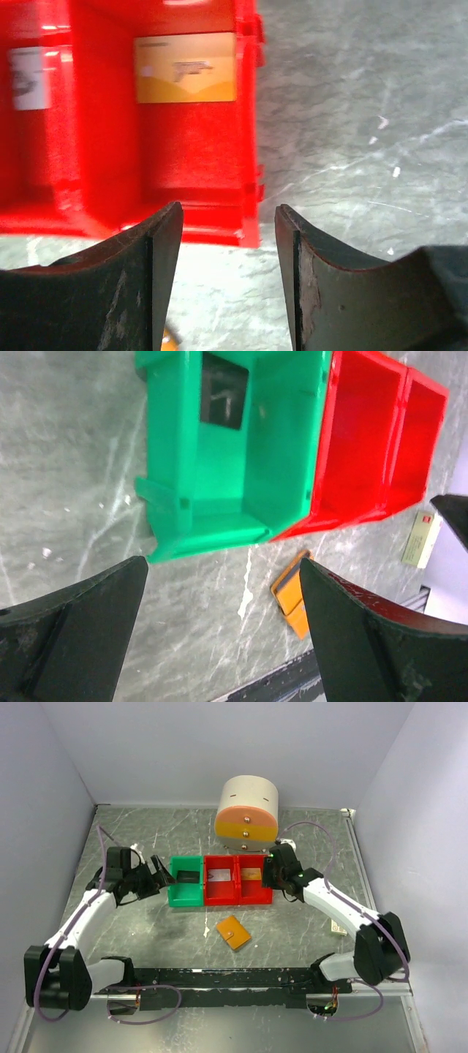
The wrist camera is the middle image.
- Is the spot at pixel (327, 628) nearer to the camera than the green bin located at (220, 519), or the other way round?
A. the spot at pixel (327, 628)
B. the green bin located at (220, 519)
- A.
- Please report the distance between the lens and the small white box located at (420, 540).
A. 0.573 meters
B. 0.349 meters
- A.
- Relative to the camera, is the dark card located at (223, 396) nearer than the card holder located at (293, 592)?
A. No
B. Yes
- B.
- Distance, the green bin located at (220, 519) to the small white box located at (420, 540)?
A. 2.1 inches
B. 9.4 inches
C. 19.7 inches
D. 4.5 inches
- C.
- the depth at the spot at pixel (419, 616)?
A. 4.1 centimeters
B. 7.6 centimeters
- B.
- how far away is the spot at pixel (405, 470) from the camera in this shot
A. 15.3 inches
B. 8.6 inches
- A.
